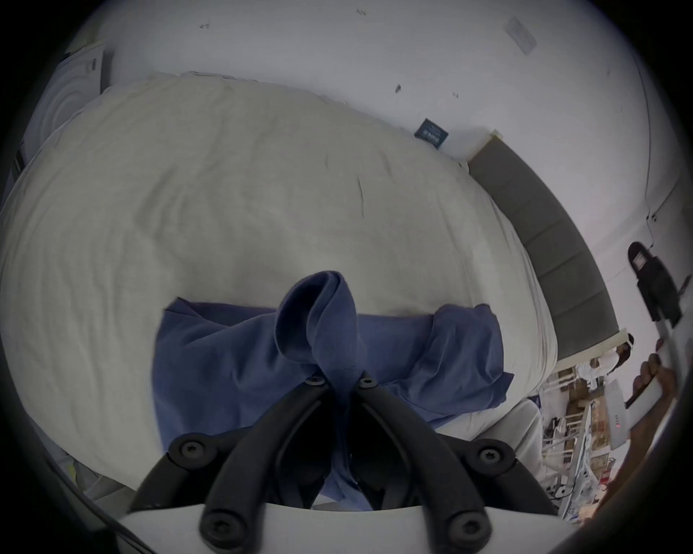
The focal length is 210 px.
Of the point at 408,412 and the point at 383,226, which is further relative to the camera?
the point at 383,226

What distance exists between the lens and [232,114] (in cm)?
29.2

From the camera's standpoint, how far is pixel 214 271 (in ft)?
0.563

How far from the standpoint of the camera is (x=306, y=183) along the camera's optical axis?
11.12 inches

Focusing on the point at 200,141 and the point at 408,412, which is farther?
the point at 200,141

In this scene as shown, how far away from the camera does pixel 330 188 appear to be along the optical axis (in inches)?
11.88

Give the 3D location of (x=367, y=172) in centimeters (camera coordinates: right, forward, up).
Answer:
(4.1, 37.5, 21.0)

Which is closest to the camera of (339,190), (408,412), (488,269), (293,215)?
(408,412)

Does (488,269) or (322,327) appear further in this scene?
(488,269)

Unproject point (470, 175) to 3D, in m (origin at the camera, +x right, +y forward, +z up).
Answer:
(0.684, 0.917, 0.573)

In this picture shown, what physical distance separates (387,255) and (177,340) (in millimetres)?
271

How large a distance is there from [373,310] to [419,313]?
0.076 metres

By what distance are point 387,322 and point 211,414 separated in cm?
19.1

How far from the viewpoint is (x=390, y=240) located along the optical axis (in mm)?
309

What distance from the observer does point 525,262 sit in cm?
58.5

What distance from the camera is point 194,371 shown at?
0.400ft

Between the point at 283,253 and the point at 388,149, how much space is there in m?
0.480

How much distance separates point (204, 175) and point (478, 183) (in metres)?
1.160

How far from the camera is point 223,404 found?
0.123 meters

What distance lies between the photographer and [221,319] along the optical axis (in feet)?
0.509

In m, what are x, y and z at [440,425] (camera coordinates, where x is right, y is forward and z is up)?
(0.118, 0.197, -0.185)

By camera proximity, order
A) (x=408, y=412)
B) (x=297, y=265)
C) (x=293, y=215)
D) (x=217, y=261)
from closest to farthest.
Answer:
(x=408, y=412) < (x=217, y=261) < (x=297, y=265) < (x=293, y=215)

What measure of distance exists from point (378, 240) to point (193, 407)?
0.295m
